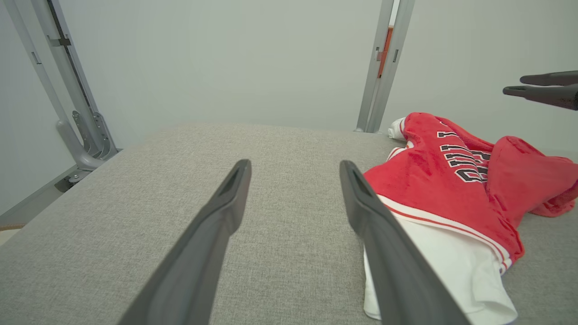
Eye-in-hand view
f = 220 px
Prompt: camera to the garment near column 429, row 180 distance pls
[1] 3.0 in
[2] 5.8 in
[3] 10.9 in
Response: [3] 10.9 in

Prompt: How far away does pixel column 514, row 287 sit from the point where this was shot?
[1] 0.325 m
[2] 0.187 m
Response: [2] 0.187 m

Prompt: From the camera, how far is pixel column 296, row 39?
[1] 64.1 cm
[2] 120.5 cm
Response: [1] 64.1 cm

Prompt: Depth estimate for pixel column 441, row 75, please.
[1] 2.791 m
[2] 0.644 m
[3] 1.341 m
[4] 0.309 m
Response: [2] 0.644 m

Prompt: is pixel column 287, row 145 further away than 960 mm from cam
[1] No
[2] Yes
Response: [1] No

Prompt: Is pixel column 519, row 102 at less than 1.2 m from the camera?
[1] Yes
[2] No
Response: [1] Yes

